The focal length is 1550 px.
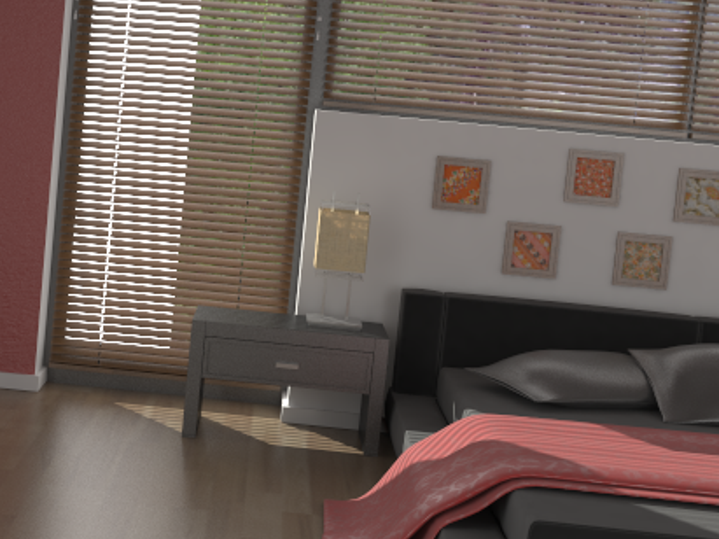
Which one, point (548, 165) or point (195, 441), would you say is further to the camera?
point (548, 165)

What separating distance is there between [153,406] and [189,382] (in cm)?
53

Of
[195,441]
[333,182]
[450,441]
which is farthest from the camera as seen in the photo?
[333,182]

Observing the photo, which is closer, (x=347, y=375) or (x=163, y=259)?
(x=347, y=375)

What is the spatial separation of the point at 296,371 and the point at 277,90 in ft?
4.05

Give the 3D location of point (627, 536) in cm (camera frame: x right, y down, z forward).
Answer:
(61, 62, 373)

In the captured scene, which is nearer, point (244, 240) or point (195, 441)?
point (195, 441)

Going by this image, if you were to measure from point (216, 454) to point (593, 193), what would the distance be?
176 centimetres

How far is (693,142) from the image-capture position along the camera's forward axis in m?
6.26

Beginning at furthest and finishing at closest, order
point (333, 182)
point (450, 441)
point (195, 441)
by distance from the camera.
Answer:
point (333, 182), point (195, 441), point (450, 441)

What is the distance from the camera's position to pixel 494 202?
5.94 meters

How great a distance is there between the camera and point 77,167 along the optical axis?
6.13 m

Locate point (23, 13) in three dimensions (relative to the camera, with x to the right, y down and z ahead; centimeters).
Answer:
(-129, -99, 587)

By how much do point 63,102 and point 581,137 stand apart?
2013 mm

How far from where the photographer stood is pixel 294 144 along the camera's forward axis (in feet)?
20.2

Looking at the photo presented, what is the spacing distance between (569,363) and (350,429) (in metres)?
1.04

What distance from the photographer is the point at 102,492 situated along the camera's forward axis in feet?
15.3

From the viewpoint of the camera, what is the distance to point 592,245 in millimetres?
5976

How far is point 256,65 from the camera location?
618 centimetres

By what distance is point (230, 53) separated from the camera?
6.09 meters

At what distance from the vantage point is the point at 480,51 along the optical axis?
20.2ft

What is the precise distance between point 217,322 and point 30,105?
3.94 feet

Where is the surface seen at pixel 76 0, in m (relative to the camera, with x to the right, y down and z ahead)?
(-1.12, -1.07, 6.08)
